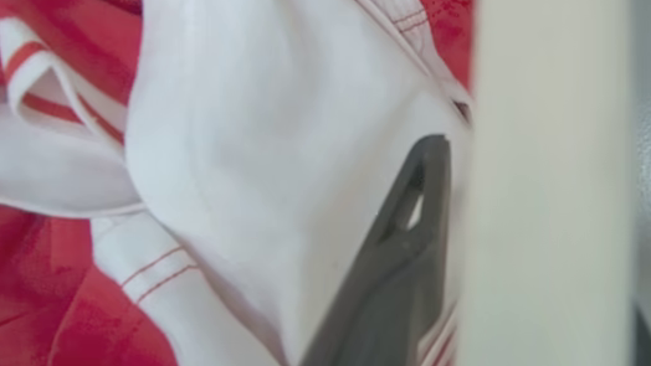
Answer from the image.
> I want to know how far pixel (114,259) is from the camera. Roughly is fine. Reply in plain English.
Roughly 7 in.
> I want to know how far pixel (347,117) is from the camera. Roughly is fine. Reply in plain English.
Roughly 6 in.
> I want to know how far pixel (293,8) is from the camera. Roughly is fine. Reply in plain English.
Roughly 6 in.
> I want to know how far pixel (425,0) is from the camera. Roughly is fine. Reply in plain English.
Roughly 7 in.
